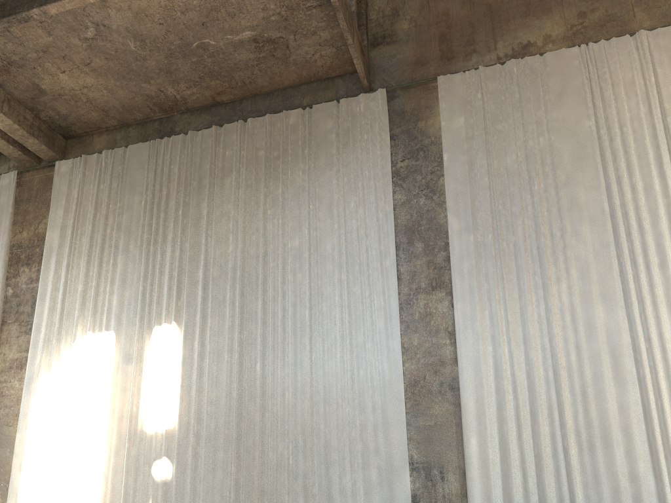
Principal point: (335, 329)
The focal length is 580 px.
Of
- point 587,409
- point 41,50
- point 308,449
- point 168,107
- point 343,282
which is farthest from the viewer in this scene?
point 168,107

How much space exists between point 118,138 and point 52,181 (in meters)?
1.86

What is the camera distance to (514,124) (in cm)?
1009

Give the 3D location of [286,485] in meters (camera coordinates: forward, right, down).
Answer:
(9.49, -0.80, 2.58)

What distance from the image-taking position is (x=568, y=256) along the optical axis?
29.9 ft

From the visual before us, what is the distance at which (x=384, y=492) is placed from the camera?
9.00m

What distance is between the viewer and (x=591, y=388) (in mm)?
8516

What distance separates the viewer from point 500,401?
348 inches

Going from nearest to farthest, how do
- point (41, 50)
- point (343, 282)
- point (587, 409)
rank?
point (587, 409)
point (343, 282)
point (41, 50)

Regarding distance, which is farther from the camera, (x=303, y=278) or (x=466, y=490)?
(x=303, y=278)

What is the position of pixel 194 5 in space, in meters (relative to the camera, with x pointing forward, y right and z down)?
(9.94, -2.44, -5.59)

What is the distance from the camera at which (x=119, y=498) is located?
10353mm

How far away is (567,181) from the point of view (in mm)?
9488

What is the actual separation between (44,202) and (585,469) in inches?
485

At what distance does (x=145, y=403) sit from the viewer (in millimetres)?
10708

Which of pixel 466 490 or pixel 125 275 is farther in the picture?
pixel 125 275

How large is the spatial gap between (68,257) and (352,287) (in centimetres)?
633

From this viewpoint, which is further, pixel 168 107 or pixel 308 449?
pixel 168 107

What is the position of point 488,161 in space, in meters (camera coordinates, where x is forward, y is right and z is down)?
(10.04, 2.67, -2.93)

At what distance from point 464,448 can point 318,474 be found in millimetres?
2375

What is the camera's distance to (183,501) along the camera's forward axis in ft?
32.6

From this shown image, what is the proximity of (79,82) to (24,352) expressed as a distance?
18.6 ft

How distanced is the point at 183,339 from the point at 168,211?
9.37 ft
